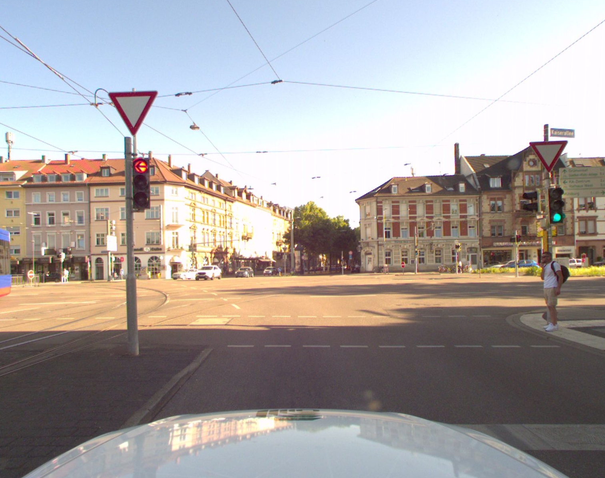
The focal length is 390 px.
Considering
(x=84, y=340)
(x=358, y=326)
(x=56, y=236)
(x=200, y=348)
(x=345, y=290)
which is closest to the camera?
(x=200, y=348)

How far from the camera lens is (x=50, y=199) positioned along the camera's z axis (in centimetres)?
5716

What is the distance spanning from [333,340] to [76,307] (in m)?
10.8

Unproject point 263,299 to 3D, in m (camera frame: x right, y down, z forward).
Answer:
(-1.65, 2.43, 15.63)

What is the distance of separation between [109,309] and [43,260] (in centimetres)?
5261

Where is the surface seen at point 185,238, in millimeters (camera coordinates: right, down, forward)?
(-18121, -58, 58818)

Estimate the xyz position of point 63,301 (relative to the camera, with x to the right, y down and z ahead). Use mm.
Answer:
(-10198, 2627, 15864)

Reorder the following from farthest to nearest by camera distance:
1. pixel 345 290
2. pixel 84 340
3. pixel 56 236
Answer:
pixel 56 236
pixel 345 290
pixel 84 340

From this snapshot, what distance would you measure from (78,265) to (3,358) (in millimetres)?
58426

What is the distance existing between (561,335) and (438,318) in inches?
112

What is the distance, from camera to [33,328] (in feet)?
28.9

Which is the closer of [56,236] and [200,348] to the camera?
[200,348]

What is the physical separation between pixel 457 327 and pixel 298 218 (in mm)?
53303

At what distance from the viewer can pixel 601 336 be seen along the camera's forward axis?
763 cm

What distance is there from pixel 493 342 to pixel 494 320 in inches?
113

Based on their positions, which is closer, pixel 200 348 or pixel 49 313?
pixel 200 348

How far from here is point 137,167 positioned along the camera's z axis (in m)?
6.22

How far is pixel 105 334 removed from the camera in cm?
776

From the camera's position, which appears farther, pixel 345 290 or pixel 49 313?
pixel 345 290

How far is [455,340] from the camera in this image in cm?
751

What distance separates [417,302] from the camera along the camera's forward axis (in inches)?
557

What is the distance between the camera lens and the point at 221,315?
10.6 metres

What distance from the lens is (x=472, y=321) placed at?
996cm
